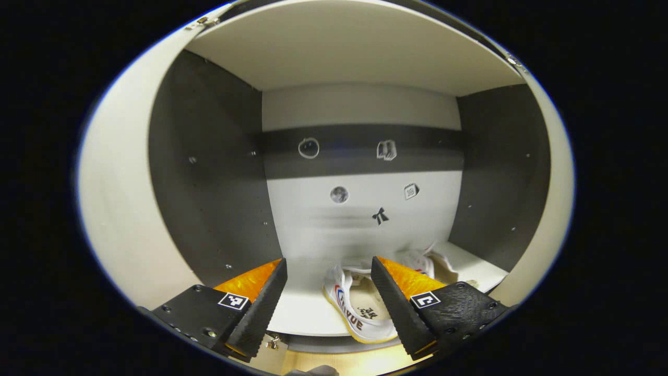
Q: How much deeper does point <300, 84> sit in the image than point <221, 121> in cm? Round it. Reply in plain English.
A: 10 cm more distance.
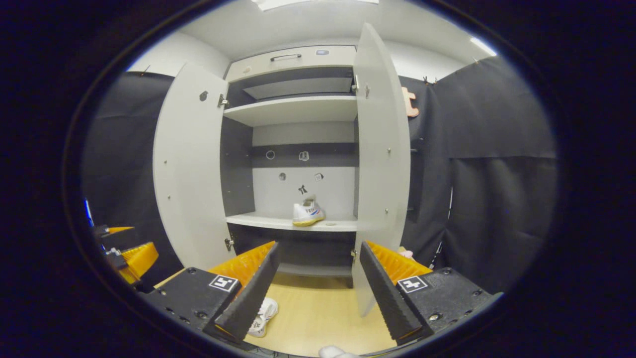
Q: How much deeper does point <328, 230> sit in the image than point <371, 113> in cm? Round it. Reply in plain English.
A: 20 cm more distance.
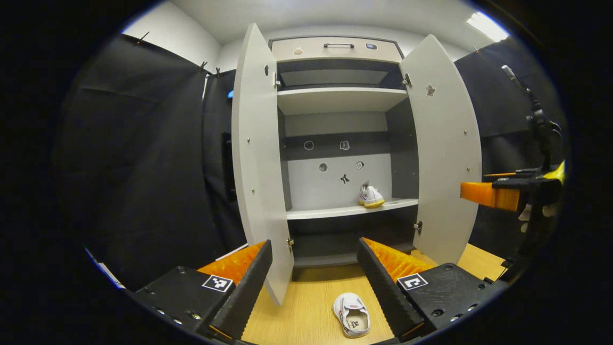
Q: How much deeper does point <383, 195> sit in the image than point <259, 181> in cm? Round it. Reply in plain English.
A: 45 cm more distance.
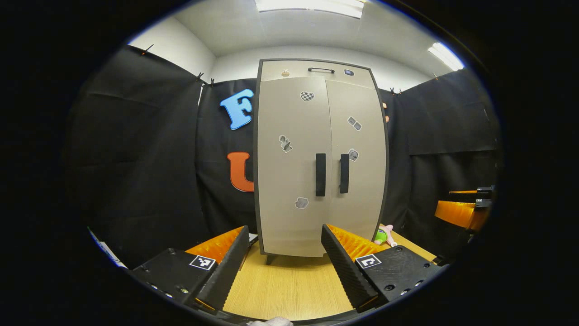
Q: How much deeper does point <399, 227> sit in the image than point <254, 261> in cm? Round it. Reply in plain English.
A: 46 cm more distance.
